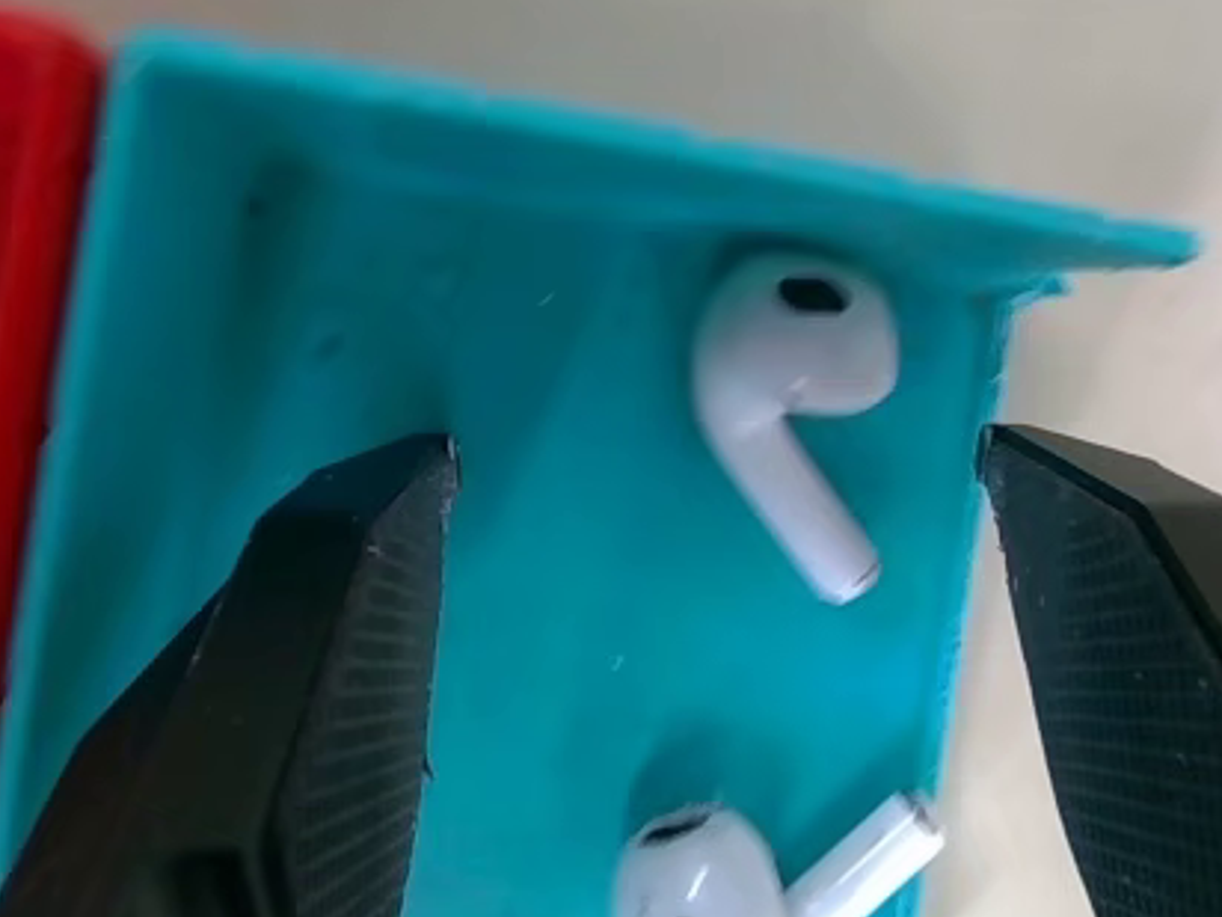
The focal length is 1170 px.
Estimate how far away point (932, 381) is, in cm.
12.6
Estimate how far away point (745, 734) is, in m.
0.12
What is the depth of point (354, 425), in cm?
11.2
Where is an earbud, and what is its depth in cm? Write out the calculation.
Pixel: (799, 336)
Opposite edges: (779, 542), (805, 256)
Apparent span = √((805 − 779)² + (542 − 256)²) = 287 px
Real span ≈ 2.9 cm
Depth = focal length × real span ÷ apparent span = 1170 × 2.9 ÷ 287 = 11.8 cm
